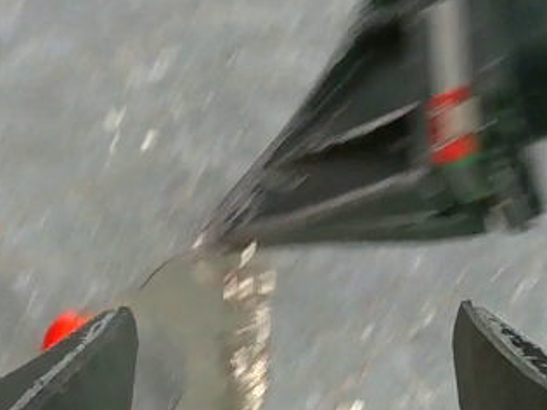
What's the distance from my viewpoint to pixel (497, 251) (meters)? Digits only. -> 0.578
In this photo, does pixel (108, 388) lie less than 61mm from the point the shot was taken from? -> No.
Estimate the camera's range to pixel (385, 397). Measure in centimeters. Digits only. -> 44.2
